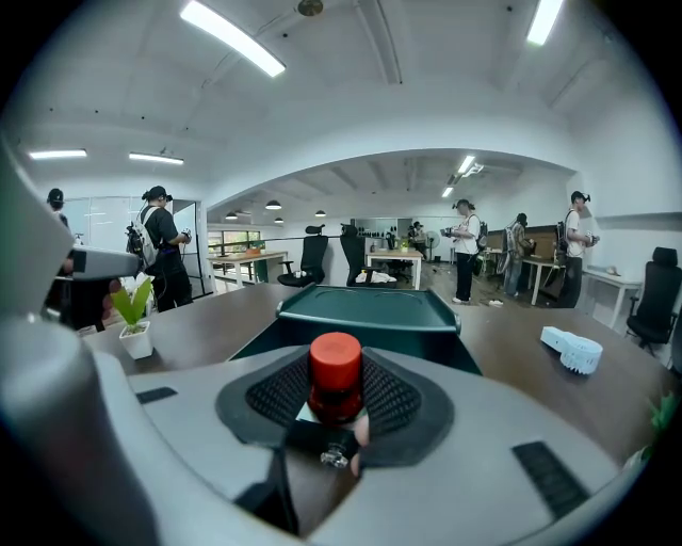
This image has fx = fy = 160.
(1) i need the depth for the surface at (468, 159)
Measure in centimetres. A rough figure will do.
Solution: 250 centimetres.
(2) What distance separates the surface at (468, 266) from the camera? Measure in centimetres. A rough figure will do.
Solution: 217 centimetres.
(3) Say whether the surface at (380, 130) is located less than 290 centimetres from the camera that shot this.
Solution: Yes.
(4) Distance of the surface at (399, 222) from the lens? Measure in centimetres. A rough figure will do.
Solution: 507 centimetres.
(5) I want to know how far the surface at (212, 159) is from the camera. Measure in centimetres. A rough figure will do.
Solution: 345 centimetres.
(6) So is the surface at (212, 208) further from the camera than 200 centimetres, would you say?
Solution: Yes.
